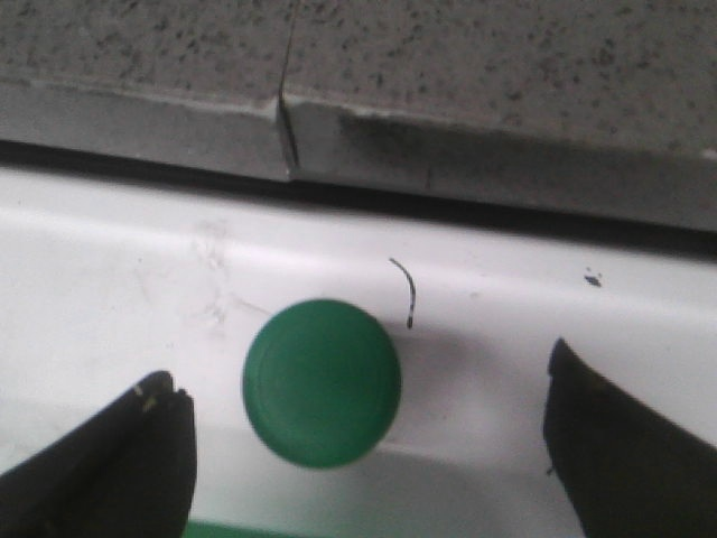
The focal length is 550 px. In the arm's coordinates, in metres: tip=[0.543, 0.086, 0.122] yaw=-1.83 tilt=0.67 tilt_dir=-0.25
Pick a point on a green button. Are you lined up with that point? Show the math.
Green button: pixel (322, 370)
Where the gripper would land if lowered straight down: (369, 410)
Error right in the picture ≈ -0.011 m
Error up in the picture ≈ 0.009 m
Picture right, in the arm's axes = (cos(yaw), sin(yaw)) = (cos(-1.83), sin(-1.83)) = (-0.256, -0.967)
Picture up, in the arm's axes = (-sin(yaw), cos(yaw)) = (0.967, -0.256)
Move = error right × picture right + error up × picture up = -0.011 × (-0.256, -0.967) + 0.009 × (0.967, -0.256) = (0.012, 0.008) m
Goal = tip + move = (0.543, 0.086) + (0.012, 0.008) = (0.555, 0.094) m
Length of the move = √(0.012² + 0.008²) = 0.014 m
Lined up (within 0.02 m)? 0.014 < 0.02, so yes
